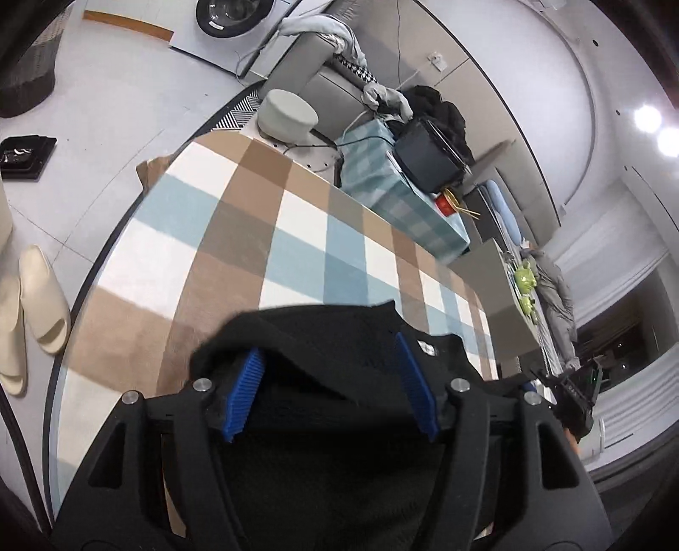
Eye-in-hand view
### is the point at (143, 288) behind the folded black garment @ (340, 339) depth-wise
No.

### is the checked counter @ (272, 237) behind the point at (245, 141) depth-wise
No.

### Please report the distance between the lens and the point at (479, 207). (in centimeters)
About 236.8 centimeters.

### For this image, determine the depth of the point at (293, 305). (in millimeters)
About 263 millimeters.

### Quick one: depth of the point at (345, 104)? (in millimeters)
About 1416 millimeters.

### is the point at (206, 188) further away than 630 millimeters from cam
No.

